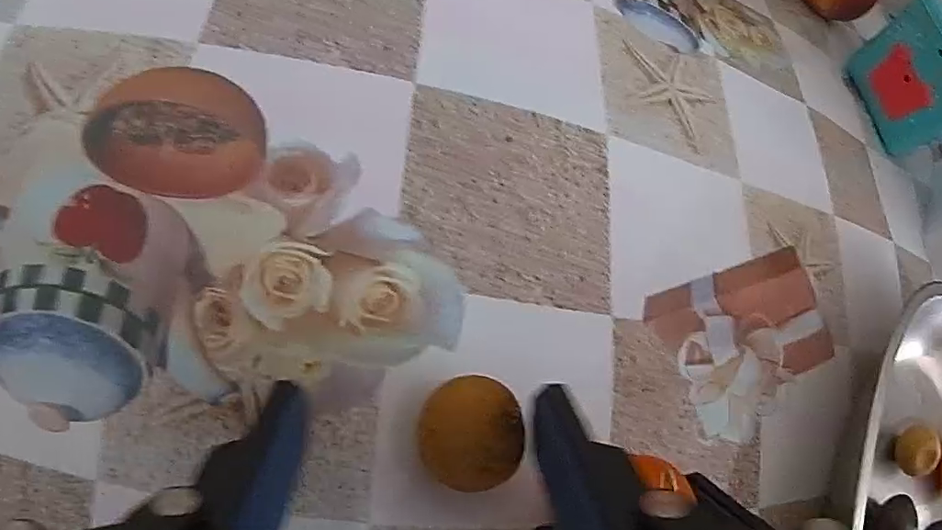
Operator: What's the distance from my viewpoint to the small brownish-orange round fruit?
Robot: ~0.115 meters
Operator: What width must the gripper clear to close on the small brownish-orange round fruit?
Robot: ~0.024 meters
